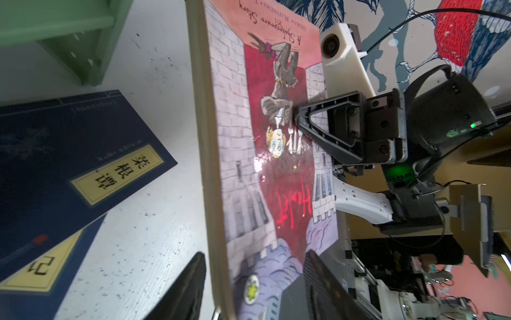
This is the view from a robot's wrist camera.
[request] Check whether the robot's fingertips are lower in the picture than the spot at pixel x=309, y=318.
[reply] No
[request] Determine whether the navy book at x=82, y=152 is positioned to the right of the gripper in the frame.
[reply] No
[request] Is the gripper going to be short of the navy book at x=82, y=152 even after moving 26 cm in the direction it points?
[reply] No
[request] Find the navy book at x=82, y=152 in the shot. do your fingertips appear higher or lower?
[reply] Lower
